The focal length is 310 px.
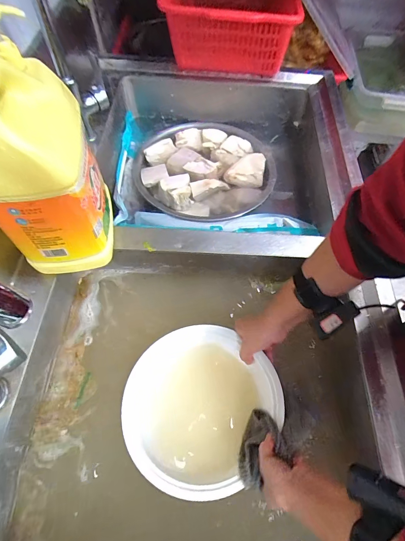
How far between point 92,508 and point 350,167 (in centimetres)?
79.4

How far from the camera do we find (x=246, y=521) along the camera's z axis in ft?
1.448

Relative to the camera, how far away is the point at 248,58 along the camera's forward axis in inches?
32.30

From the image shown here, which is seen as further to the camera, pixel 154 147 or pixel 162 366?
pixel 154 147

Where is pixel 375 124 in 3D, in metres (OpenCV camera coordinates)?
(0.579, -0.480, 0.985)

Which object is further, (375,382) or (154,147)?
(154,147)

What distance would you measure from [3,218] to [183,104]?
709 mm

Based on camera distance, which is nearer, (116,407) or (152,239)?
(116,407)

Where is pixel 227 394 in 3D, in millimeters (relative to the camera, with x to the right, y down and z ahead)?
(49, 226, 543)

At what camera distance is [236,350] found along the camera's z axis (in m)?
0.551

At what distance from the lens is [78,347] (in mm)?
576

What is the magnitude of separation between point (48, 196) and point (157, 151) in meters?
0.572

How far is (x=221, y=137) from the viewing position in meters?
0.941

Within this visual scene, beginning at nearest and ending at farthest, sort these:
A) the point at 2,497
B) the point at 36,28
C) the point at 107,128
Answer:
the point at 2,497, the point at 36,28, the point at 107,128

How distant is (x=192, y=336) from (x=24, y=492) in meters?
0.333

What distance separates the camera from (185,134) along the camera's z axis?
94.2 centimetres

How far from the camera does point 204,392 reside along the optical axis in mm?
539

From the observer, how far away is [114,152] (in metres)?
0.848

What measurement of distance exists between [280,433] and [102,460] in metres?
0.281

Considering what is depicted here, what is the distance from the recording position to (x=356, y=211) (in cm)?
36.3

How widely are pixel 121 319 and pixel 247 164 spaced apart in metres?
0.561

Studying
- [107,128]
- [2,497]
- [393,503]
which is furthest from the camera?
[107,128]

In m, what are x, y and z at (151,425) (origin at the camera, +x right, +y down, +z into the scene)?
(-0.081, 0.254, 0.500)
